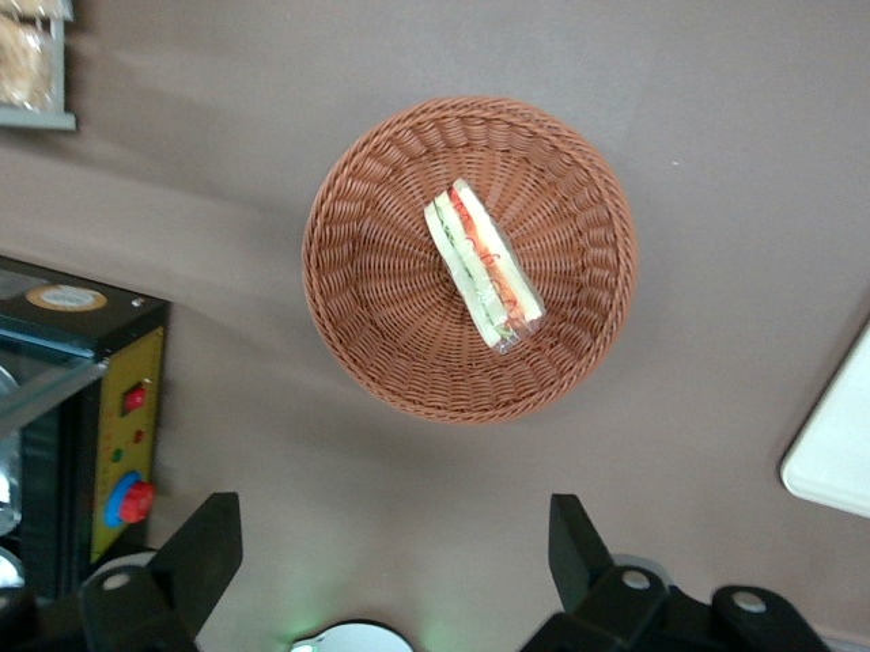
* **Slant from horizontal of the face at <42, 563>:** 2 degrees
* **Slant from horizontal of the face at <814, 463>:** 0 degrees
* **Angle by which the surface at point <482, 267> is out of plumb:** 49 degrees
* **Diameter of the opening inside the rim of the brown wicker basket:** 275 mm
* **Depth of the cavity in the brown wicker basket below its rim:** 43 mm
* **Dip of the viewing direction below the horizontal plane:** 72 degrees
